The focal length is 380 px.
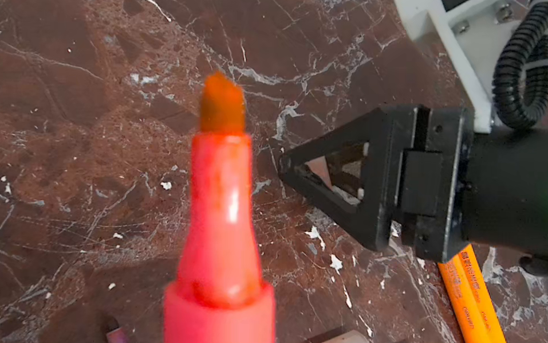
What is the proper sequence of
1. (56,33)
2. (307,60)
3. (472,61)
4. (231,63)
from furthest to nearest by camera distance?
(307,60) > (231,63) > (56,33) > (472,61)

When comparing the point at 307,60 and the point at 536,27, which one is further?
the point at 307,60

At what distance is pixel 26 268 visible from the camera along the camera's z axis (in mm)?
174

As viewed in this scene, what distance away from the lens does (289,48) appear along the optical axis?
336mm

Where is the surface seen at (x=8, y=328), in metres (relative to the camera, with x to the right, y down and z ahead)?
(-0.123, 0.068, 0.161)

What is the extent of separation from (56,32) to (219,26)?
12.2 cm

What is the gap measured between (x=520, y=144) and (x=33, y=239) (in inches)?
9.33

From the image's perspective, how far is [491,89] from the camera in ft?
0.666

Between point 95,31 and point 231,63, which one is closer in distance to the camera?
point 95,31

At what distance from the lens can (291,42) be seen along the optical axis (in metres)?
0.340

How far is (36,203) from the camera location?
18.8 cm

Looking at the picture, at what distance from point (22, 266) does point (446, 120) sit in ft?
0.685

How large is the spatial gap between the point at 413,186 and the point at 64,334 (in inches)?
7.07

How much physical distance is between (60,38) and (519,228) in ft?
0.879

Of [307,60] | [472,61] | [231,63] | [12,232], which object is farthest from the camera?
[307,60]

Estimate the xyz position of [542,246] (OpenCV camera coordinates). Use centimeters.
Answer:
(11.6, 3.2, 18.8)

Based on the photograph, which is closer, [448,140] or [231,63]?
[448,140]

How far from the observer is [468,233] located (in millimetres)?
204

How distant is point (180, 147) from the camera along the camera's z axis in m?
0.246

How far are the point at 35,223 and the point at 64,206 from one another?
0.016m

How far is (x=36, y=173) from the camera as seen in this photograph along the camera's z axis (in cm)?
19.3

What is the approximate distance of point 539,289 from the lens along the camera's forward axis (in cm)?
37.8

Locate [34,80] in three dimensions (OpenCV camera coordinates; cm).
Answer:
(-14.2, -5.0, 21.2)
